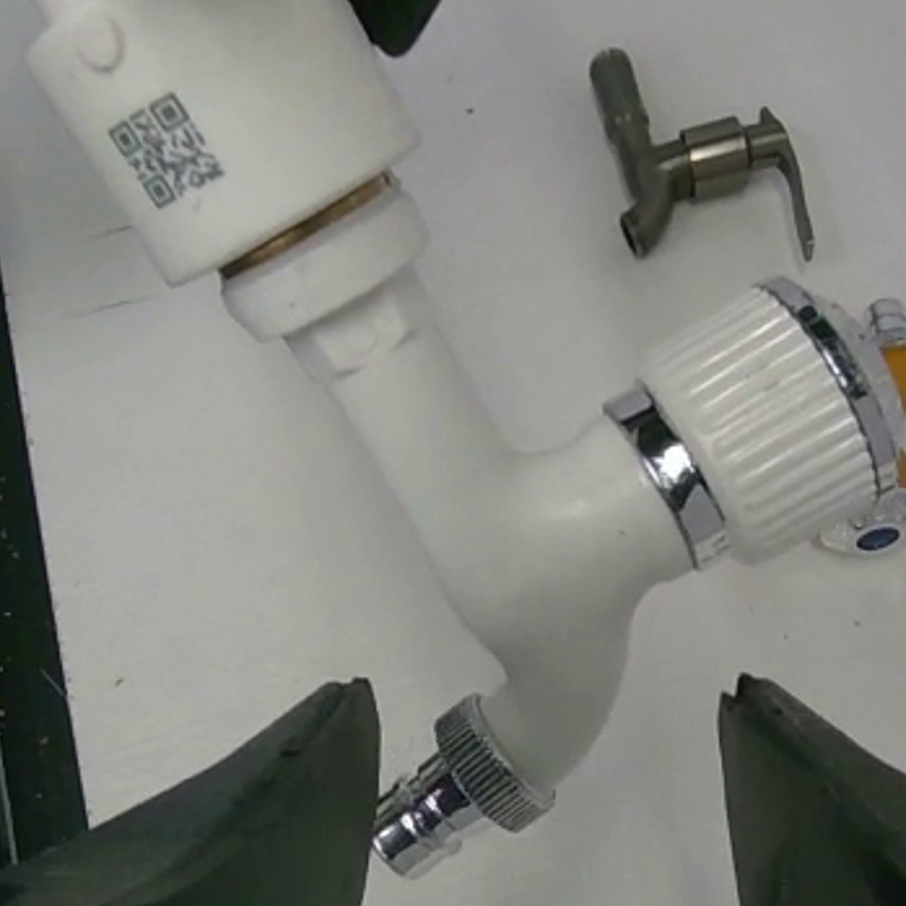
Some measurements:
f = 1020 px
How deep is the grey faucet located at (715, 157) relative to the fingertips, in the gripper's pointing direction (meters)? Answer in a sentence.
In the gripper's forward direction, the gap from the tips to the grey faucet located at (715, 157) measures 0.324 meters.
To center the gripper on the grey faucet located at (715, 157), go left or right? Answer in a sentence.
Relative to my fingers, the grey faucet located at (715, 157) is on my right.
